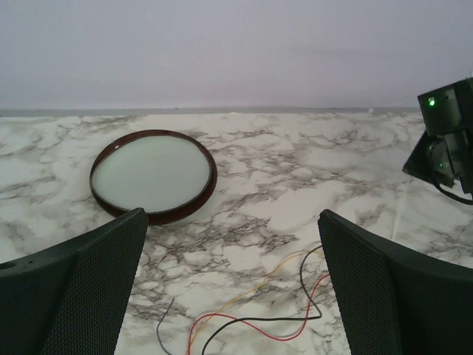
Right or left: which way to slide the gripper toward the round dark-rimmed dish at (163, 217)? Left.
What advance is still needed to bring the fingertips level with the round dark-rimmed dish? About 147 millimetres.
